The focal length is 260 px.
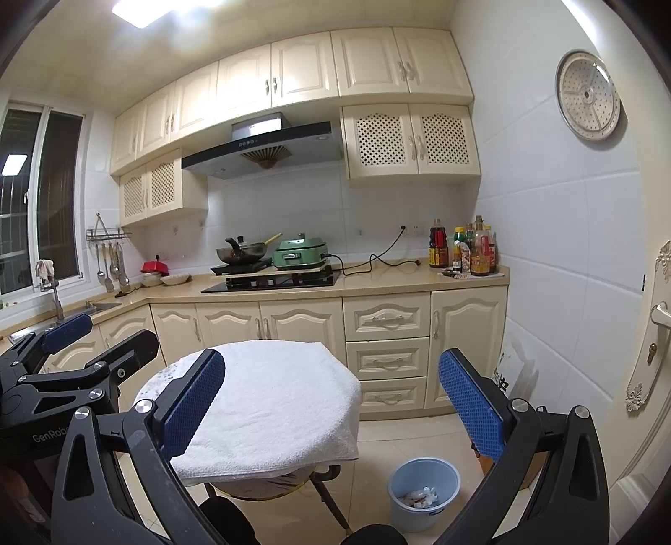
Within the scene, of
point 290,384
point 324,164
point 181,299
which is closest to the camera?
point 290,384

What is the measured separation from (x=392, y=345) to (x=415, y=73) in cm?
150.8

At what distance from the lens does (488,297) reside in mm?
1064

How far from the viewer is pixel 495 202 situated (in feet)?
3.608

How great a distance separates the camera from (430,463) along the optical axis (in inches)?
27.66

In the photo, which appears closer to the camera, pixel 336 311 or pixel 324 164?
pixel 336 311

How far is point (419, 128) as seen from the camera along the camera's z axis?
1.234 metres

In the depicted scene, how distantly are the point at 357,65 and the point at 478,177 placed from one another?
0.962 meters

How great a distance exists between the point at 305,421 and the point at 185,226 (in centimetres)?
192.2

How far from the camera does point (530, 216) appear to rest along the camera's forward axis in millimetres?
804

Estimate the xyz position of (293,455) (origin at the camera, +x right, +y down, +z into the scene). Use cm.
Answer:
(-6.1, 30.6, 36.1)

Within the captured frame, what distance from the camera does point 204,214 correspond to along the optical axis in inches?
71.59

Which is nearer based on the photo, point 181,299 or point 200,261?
point 181,299

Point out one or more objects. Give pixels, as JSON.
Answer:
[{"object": "door", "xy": [654, 352]}]

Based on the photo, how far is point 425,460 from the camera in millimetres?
713

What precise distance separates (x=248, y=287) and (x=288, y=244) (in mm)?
321

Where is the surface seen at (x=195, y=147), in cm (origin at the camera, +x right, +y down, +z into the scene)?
(-96.8, -92.4, 152.8)

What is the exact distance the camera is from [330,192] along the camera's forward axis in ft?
5.497
